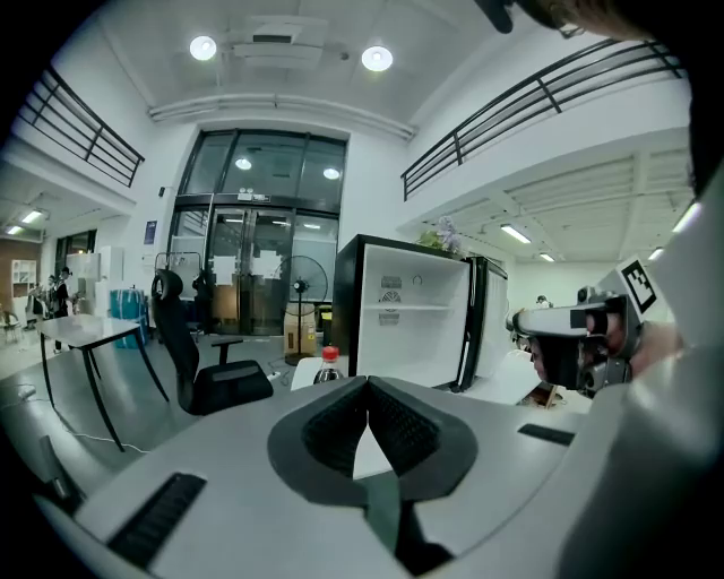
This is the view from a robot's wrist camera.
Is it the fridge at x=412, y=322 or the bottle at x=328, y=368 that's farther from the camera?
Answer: fridge
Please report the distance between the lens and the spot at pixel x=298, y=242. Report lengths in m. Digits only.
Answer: 3.137
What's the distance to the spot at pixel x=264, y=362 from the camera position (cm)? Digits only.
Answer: 203.8
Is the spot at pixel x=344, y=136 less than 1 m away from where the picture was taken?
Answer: No.
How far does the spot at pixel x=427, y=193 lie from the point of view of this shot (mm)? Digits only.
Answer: 2611
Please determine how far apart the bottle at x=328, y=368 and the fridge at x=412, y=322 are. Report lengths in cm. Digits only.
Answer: 49.3
